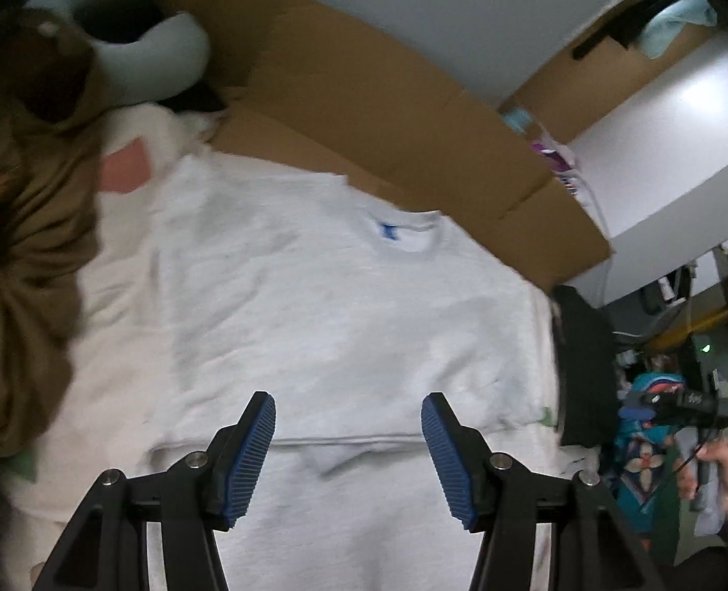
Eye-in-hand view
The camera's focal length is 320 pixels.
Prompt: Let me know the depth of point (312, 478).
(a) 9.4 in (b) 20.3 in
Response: a

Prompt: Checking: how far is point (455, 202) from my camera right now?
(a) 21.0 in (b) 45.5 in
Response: a

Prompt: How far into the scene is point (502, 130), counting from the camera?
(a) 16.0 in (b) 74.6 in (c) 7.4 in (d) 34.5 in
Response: a

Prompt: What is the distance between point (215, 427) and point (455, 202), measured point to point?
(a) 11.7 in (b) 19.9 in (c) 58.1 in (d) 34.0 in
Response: b

